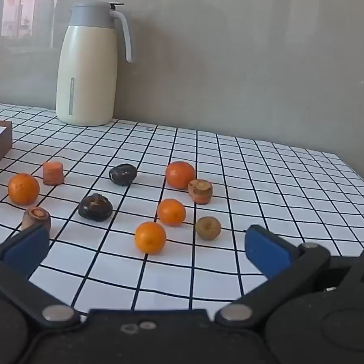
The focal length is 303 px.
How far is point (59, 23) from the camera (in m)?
0.686
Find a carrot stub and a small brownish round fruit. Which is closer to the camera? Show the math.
Carrot stub: at (200, 191), depth ≈ 39.0 cm
Small brownish round fruit: at (207, 227), depth ≈ 31.5 cm
Depths: 31.5 < 39.0
Closer to the camera: small brownish round fruit
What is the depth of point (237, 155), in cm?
59.0
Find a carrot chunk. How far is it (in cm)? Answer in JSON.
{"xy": [52, 172], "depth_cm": 39.0}
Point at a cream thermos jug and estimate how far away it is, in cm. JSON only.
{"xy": [86, 64], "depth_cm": 59.4}
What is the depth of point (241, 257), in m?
0.298
